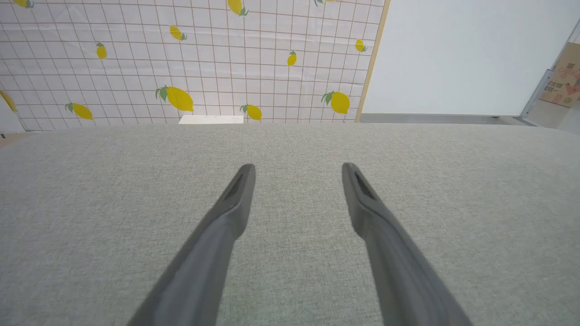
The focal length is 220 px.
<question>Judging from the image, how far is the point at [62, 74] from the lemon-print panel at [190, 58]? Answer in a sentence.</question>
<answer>The direct distance between the point at [62, 74] and the lemon-print panel at [190, 58] works out to 0.407 metres.</answer>
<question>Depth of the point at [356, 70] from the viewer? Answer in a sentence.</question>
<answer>In camera coordinates, the point at [356, 70] has a depth of 0.793 metres.</answer>
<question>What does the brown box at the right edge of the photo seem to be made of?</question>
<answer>Cardboard</answer>
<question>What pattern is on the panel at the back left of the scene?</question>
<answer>It has yellow lemons with green leaves over a grid of thin lines on white.</answer>
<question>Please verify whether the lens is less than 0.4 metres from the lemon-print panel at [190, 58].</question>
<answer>no</answer>
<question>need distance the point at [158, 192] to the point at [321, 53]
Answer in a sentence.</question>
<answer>Going straight from the point at [158, 192] to the point at [321, 53] covers 0.701 metres.</answer>
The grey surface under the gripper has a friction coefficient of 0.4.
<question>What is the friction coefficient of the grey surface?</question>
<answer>It is 0.4</answer>
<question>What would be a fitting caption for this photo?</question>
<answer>A two-fingered gripper hovers open over a bare grey surface with a decorated panel behind it.</answer>
